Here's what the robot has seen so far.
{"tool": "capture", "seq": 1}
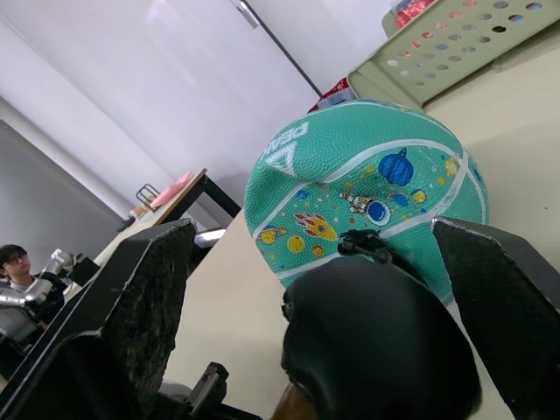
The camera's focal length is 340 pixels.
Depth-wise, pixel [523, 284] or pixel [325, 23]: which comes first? Pixel [523, 284].
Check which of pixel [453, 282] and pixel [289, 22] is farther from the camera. Pixel [289, 22].
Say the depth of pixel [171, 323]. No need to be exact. 8 cm.
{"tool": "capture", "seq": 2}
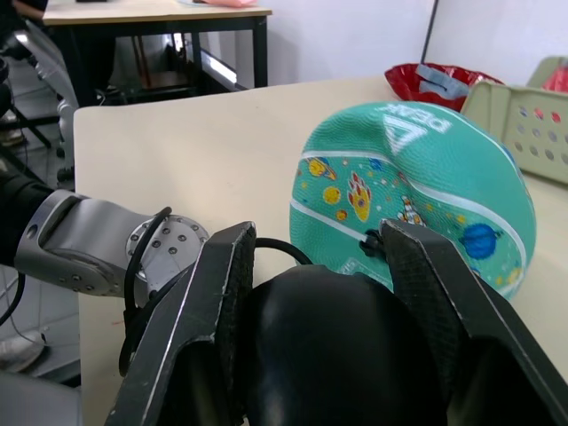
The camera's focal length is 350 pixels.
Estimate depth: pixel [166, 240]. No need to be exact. 24 cm.
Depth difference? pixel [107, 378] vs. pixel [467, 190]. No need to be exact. 5 cm.
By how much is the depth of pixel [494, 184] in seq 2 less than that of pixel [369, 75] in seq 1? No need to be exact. 29 cm.
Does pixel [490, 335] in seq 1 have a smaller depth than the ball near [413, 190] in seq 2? Yes.
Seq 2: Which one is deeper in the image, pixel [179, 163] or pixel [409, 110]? Pixel [179, 163].
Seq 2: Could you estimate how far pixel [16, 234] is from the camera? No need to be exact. 22 cm.
